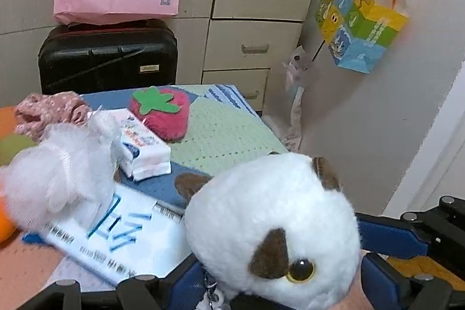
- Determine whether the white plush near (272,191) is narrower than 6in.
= Yes.
